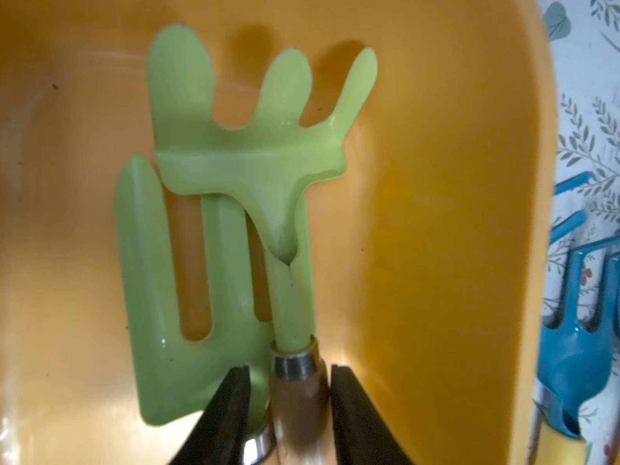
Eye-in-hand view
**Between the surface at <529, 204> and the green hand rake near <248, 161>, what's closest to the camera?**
The surface at <529, 204>

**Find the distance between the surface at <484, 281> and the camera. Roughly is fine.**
8 cm

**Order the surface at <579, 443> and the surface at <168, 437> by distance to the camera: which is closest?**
The surface at <168, 437>

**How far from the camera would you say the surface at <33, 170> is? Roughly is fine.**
8 cm

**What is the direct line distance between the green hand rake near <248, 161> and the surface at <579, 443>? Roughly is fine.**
22 cm

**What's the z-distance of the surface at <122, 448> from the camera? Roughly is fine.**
10 cm

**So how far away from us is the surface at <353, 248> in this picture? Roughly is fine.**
12 cm

